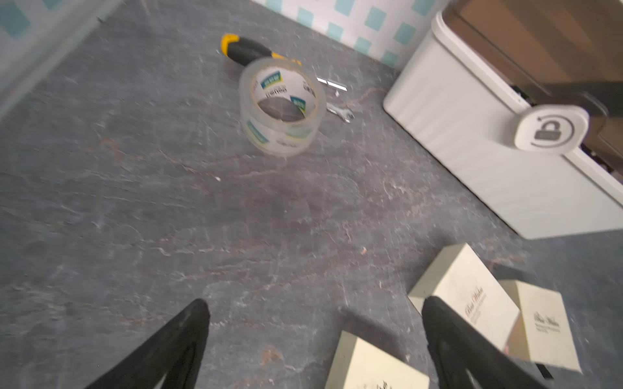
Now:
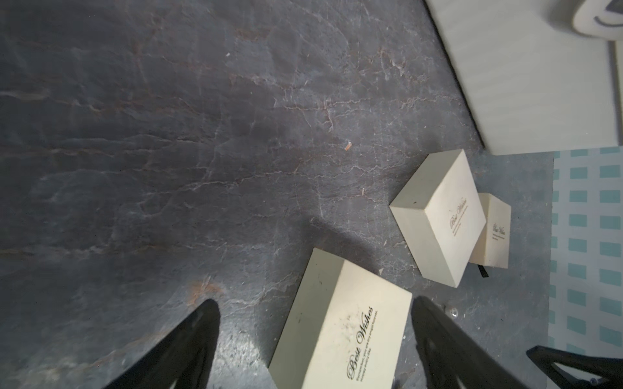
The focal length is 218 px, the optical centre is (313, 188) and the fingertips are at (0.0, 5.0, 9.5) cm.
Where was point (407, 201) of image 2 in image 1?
[418, 291]
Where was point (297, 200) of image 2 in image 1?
[327, 293]
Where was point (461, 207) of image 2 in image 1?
[477, 295]
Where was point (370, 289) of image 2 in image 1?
[382, 364]
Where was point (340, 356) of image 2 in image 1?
out of view
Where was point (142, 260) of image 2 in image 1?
[240, 331]
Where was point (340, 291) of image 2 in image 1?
[355, 362]
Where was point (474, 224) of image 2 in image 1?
[501, 312]
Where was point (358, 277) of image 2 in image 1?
[371, 353]
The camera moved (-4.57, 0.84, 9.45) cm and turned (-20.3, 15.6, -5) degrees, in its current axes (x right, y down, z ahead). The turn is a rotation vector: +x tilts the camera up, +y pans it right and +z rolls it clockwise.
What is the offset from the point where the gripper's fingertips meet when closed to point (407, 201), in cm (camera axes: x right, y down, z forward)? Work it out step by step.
Match in image 1: (418, 291)
Lens distortion: small
Corrected for the turn = (418, 291) rotated by (20.3, -15.6, 5) degrees = (341, 207)
Parallax in x = 341 - 407 = -66 px
Pixels from centre = 341 - 313 = 28 px
Depth = (focal length * move right - pixels from centre * move ahead) / parallax = (218 * (-4.57) - 28 * 9.45) / (-66) = (-996.26 - 264.6) / (-66) = -1260.86 / (-66) = 19.1 cm
Right of the camera = (x - centre x) * depth / focal length = (407 - 313) * 19.1 / 218 = 8.2 cm
Down from the camera = (y - centre y) * depth / focal length = (201 - 188) * 19.1 / 218 = 1.1 cm
Offset = (right, down, depth) - fingertips = (8.2, 1.1, 19.1) - (0.0, 5.0, 9.5) = (8.2, -3.9, 9.6) cm
Between the fingers? no
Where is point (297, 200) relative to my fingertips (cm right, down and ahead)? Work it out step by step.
Match in image 1: (327, 293)
Lens distortion: small
Corrected for the turn = (327, 293) rotated by (20.3, -15.6, 5) degrees = (263, 208)
Parallax in x = 263 - 297 = -34 px
Pixels from centre = 263 - 313 = -50 px
Depth = (focal length * move right - pixels from centre * move ahead) / parallax = (218 * (-4.57) - (-50) * 9.45) / (-34) = (-996.26 - (-472.5)) / (-34) = -523.76 / (-34) = 15.4 cm
Right of the camera = (x - centre x) * depth / focal length = (297 - 313) * 15.4 / 218 = -1.1 cm
Down from the camera = (y - centre y) * depth / focal length = (200 - 188) * 15.4 / 218 = 0.8 cm
Offset = (right, down, depth) - fingertips = (-1.1, 0.8, 15.4) - (0.0, 5.0, 9.5) = (-1.1, -4.2, 5.9) cm
Between the fingers? no
